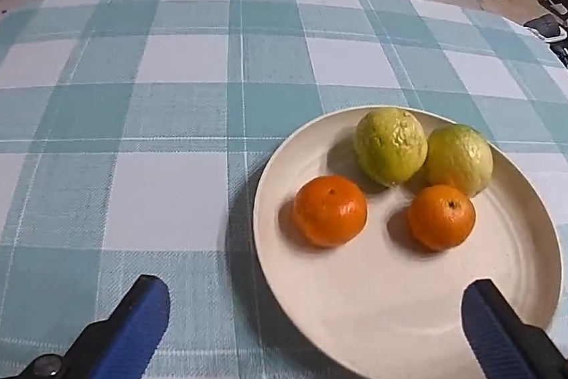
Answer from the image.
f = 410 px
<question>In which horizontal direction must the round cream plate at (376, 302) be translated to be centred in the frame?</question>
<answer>Left.</answer>
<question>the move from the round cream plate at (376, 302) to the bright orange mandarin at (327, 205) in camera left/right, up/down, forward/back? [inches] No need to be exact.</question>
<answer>Left: 1 inch, up: 2 inches and forward: 0 inches.</answer>
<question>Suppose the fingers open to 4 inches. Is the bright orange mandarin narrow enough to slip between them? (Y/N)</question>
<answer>Y.</answer>
